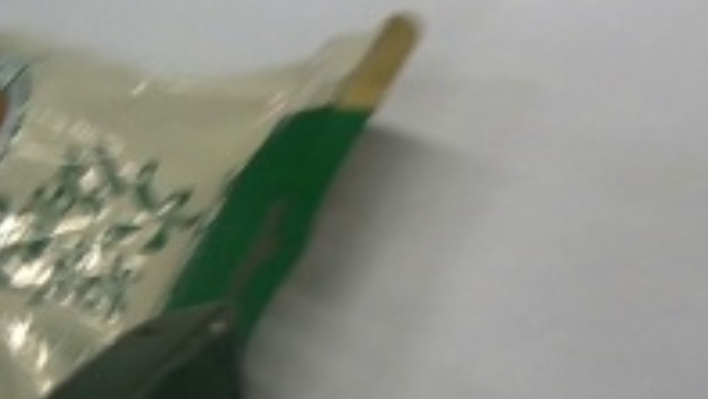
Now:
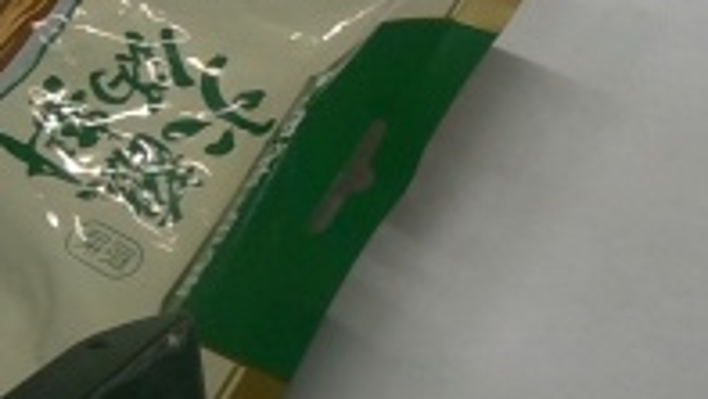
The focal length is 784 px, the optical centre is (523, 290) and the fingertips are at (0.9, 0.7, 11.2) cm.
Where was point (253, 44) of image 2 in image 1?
[178, 150]
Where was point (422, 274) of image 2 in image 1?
[338, 336]
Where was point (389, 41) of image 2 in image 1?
[288, 131]
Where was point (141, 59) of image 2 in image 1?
[77, 175]
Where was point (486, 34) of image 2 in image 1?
[362, 113]
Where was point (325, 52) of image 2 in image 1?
[239, 149]
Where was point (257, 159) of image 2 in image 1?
[185, 249]
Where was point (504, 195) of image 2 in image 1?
[406, 256]
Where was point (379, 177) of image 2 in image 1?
[281, 247]
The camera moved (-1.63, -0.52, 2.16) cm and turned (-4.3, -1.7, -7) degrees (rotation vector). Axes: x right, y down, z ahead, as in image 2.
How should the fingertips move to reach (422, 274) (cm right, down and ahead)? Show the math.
Match in image 1: (338, 336)
Lens distortion: small
Corrected for the turn = (338, 336) rotated by (4.3, 1.7, 7) degrees = (362, 256)
Shift in x = 362 − 422 = -60 px
Pixels from centre = 362 − 523 = -161 px
Depth = (focal length × move right − pixels from centre × move ahead) ÷ shift = (784 × (-1.63) − (-161) × 2.16) ÷ (-60) = (-1277.92 − (-347.76)) ÷ (-60) = -930.16 ÷ (-60) = 15.5 cm
Right of the camera = (x − centre x) × depth ÷ focal length = (422 − 523) × 15.5 ÷ 784 = -2.0 cm
Down from the camera = (y − centre y) × depth ÷ focal length = (274 − 290) × 15.5 ÷ 784 = -0.3 cm
Offset = (right, down, depth) − fingertips = (-2.0, -0.3, 15.5) − (0.9, 0.7, 11.2) = (-2.9, -1.0, 4.3) cm
Between the fingers? no
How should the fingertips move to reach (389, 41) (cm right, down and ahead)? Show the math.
Match in image 1: (288, 131)
Lens distortion: small
Corrected for the turn = (288, 131) rotated by (4.3, 1.7, 7) degrees = (334, 44)
Shift in x = 334 − 389 = -55 px
Pixels from centre = 334 − 523 = -189 px
Depth = (focal length × move right − pixels from centre × move ahead) ÷ shift = (784 × (-1.63) − (-189) × 2.16) ÷ (-55) = (-1277.92 − (-408.24)) ÷ (-55) = -869.68 ÷ (-55) = 15.8 cm
Right of the camera = (x − centre x) × depth ÷ focal length = (389 − 523) × 15.8 ÷ 784 = -2.7 cm
Down from the camera = (y − centre y) × depth ÷ focal length = (41 − 290) × 15.8 ÷ 784 = -5.0 cm
Offset = (right, down, depth) − fingertips = (-2.7, -5.0, 15.8) − (0.9, 0.7, 11.2) = (-3.6, -5.7, 4.6) cm
Between the fingers? no
